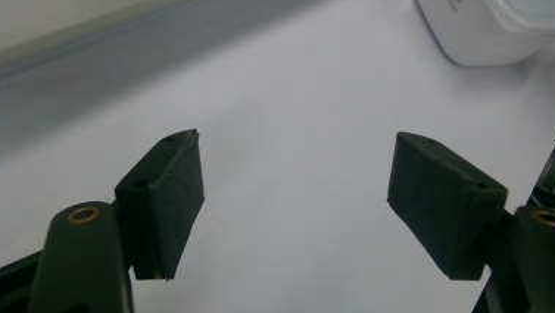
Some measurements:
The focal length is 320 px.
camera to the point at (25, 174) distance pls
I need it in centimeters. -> approx. 15.5 cm
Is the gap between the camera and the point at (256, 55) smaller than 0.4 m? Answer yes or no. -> yes
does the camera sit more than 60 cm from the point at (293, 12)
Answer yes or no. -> no
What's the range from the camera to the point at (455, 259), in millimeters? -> approx. 82 mm
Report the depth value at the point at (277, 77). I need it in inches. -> approx. 9.2 in
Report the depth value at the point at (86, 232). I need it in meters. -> approx. 0.066 m
